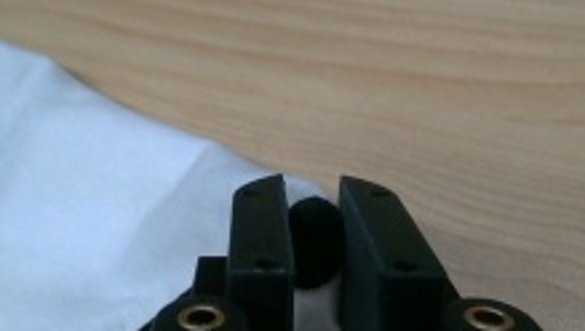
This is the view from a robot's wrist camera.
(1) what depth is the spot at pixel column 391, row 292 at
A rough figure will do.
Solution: 7 cm
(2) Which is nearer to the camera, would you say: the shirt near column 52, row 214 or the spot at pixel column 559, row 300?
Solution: the spot at pixel column 559, row 300
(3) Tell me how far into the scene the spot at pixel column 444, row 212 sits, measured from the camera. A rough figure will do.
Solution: 14 cm
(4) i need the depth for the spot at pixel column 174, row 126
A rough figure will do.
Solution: 18 cm
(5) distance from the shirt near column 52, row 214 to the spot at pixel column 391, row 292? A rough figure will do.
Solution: 12 cm
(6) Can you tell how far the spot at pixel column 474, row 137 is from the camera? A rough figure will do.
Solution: 15 cm
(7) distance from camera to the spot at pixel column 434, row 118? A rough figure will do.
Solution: 16 cm
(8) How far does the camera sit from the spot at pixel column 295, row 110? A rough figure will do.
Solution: 17 cm
